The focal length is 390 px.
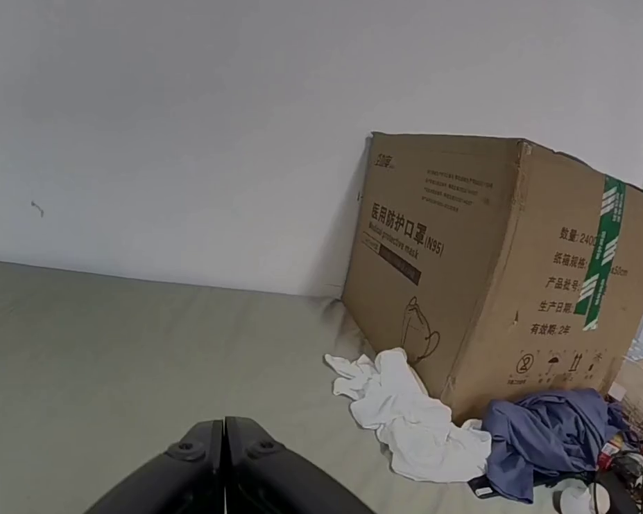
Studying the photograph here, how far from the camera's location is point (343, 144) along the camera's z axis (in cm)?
108.0

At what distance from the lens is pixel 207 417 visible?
0.555 meters

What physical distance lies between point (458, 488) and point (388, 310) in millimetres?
451

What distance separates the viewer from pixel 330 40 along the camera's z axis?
3.229ft

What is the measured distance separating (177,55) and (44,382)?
844 mm

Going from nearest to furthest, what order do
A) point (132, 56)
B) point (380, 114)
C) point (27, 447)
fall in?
point (27, 447)
point (132, 56)
point (380, 114)

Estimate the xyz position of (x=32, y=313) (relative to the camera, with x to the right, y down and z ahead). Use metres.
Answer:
(-0.609, 0.127, 0.678)

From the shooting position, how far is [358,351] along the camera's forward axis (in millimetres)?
884

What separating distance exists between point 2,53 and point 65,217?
0.532 m

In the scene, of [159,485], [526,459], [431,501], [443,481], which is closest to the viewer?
[159,485]

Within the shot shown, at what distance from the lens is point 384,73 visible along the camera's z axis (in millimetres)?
1047

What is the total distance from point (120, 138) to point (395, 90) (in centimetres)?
78.1

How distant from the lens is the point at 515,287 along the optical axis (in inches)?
23.24

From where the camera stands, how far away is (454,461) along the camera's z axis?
52.9 centimetres

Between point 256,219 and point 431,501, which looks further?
point 256,219

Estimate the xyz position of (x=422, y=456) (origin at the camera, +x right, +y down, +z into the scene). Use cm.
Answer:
(16.0, 28.9, 53.3)

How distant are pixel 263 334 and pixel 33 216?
738mm

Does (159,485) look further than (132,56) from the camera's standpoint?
No

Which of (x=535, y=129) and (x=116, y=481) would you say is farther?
(x=535, y=129)

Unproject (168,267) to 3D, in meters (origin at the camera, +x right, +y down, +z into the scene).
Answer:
(-0.429, 0.031, 1.052)

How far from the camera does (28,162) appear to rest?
859 millimetres

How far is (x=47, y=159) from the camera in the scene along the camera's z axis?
874mm

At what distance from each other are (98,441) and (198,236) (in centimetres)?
69.2
